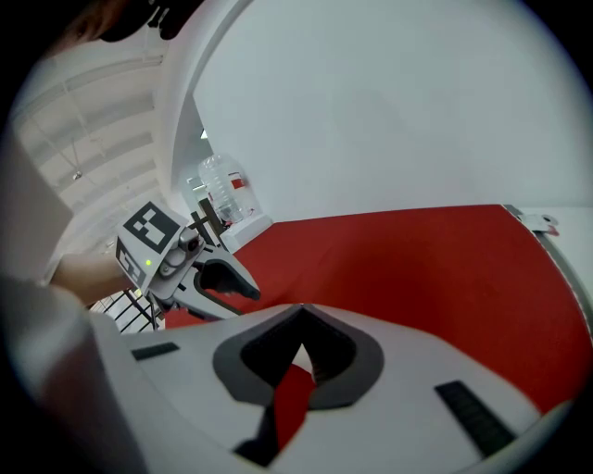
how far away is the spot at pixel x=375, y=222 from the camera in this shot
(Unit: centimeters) 46.6 centimeters
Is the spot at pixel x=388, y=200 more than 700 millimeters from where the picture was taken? No
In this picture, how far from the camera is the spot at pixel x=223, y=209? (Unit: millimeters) 846 millimeters
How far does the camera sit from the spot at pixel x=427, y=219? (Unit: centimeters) 35.1 centimeters
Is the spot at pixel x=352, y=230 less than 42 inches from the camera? Yes
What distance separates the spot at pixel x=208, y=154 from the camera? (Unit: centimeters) 380.3 centimeters
